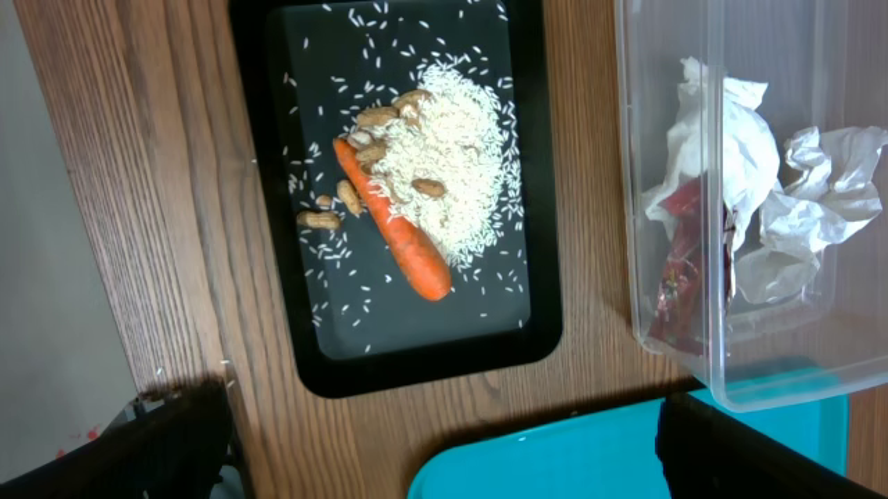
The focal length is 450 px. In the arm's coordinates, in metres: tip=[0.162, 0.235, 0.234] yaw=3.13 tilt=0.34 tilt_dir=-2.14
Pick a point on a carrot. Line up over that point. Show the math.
Carrot: at (423, 268)
Spot straight below the gripper: (383, 243)
Gap right in the picture: about 0.026 m
Gap up in the picture: about -0.015 m
Picture right, in the arm's axes = (cos(yaw), sin(yaw)) = (cos(3.13), sin(3.13)) = (-1.000, 0.012)
Picture up, in the arm's axes = (-sin(yaw), cos(yaw)) = (-0.012, -1.000)
Move = gap right * picture right + gap up * picture up = 0.026 * (-1.000, 0.012) + (-0.015) * (-0.012, -1.000) = (-0.026, 0.015) m
New position = tip + move = (0.162, 0.235) + (-0.026, 0.015) = (0.136, 0.250) m
Length of the move = sqrt((-0.026)^2 + 0.015^2) = 0.030 m
Lined up already (within 0.02 m)? 0.030 >= 0.02, so no
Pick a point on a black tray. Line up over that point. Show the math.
Black tray: at (418, 341)
Spot straight below the gripper: (383, 243)
Gap right in the picture: about 0.026 m
Gap up in the picture: about -0.077 m
Picture right, in the arm's axes = (cos(yaw), sin(yaw)) = (cos(3.13), sin(3.13)) = (-1.000, 0.012)
Picture up, in the arm's axes = (-sin(yaw), cos(yaw)) = (-0.012, -1.000)
Move = gap right * picture right + gap up * picture up = 0.026 * (-1.000, 0.012) + (-0.077) * (-0.012, -1.000) = (-0.025, 0.077) m
New position = tip + move = (0.162, 0.235) + (-0.025, 0.077) = (0.137, 0.312) m
Length of the move = sqrt((-0.025)^2 + 0.077^2) = 0.081 m
Lined up already (within 0.02 m)? 0.081 >= 0.02, so no
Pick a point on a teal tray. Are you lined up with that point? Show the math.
Teal tray: at (584, 456)
Spot straight below the gripper: (383, 243)
Gap right in the picture: about 0.172 m
Gap up in the picture: about -0.192 m
Picture right, in the arm's axes = (cos(yaw), sin(yaw)) = (cos(3.13), sin(3.13)) = (-1.000, 0.012)
Picture up, in the arm's axes = (-sin(yaw), cos(yaw)) = (-0.012, -1.000)
Move = gap right * picture right + gap up * picture up = 0.172 * (-1.000, 0.012) + (-0.192) * (-0.012, -1.000) = (-0.170, 0.194) m
New position = tip + move = (0.162, 0.235) + (-0.170, 0.194) = (-0.008, 0.429) m
Length of the move = sqrt((-0.170)^2 + 0.194^2) = 0.258 m
Lined up (within 0.02 m)? 0.258 >= 0.02, so no
